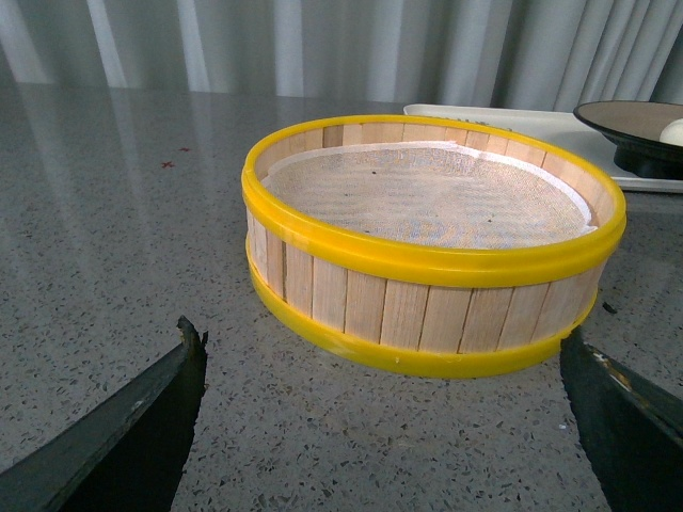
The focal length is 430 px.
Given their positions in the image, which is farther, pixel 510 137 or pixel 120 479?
pixel 510 137

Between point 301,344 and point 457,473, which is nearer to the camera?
point 457,473

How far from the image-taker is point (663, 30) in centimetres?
63.0

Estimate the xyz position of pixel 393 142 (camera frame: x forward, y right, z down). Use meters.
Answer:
(0.360, 0.044, -0.102)

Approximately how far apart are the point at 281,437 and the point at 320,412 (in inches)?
0.79

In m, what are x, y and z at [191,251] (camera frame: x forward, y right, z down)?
(0.287, -0.101, -0.007)

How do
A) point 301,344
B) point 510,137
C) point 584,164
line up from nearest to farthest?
1. point 301,344
2. point 584,164
3. point 510,137

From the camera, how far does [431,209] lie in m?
0.294

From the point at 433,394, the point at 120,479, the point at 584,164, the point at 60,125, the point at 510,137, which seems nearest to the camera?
the point at 120,479

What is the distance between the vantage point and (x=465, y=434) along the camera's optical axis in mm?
175

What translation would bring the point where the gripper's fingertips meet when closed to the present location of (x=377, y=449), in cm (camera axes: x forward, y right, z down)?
(6.5, 0.5, 5.2)

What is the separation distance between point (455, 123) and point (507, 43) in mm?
448

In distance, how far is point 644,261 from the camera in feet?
0.999

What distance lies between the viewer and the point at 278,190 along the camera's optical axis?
0.935 feet

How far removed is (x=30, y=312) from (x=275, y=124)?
42.8 centimetres

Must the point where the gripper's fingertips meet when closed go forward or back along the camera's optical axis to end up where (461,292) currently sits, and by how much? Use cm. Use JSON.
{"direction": "forward", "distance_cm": 7.3}

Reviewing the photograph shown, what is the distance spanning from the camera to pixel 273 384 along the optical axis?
7.59 inches

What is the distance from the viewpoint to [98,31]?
2.171 ft

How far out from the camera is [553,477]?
0.159m

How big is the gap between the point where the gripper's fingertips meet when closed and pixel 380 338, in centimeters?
9.6

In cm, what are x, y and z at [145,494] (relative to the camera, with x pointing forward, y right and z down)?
(7.5, -3.5, 4.1)

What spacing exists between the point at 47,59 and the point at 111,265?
653mm

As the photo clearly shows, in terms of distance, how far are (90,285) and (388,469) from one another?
0.199 metres

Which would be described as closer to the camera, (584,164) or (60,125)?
(584,164)

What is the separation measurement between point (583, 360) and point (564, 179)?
239 millimetres

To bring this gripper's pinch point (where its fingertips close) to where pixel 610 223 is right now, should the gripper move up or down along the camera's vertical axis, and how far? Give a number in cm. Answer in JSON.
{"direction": "up", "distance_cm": 4.0}

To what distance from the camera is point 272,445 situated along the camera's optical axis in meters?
0.166
